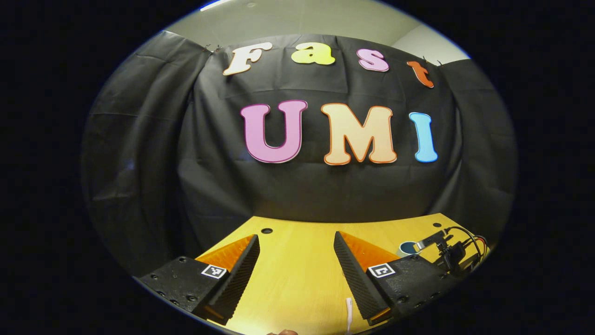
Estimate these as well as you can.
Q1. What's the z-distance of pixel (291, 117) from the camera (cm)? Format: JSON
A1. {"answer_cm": 51}

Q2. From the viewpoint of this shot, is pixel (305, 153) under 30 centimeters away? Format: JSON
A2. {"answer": false}

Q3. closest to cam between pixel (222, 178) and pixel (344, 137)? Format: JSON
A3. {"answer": "pixel (344, 137)"}

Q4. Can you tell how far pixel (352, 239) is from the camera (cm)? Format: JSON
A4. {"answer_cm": 12}

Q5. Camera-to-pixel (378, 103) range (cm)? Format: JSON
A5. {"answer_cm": 46}

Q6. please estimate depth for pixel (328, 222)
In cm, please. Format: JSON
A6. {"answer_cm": 62}

